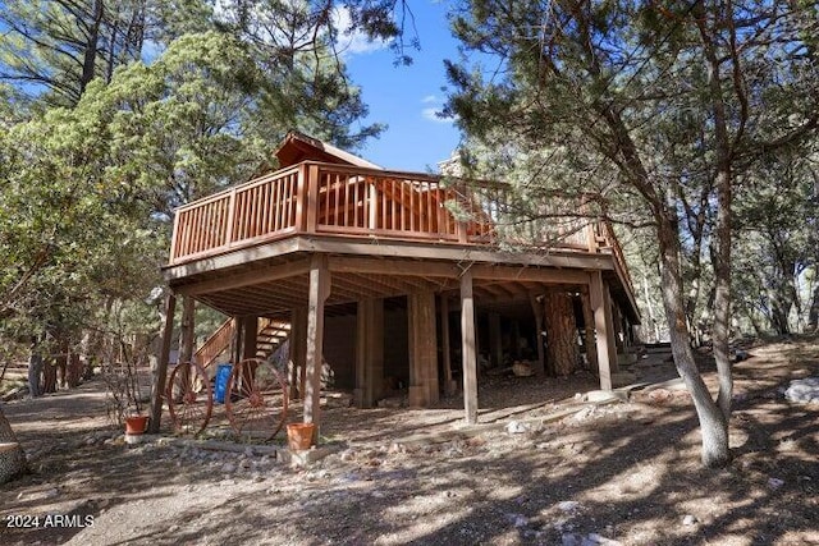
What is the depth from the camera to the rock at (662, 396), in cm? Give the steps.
Edges: (648, 395), (674, 395)
Actual span across the line of sight ≈ 37.7 cm
Span in pixels = 674 - 648 = 26 px
Focal length ≈ 490 px
Distance from the camera = focal length × actual span / span in pixels = 490 × 37.7 / 26 = 710.5 cm
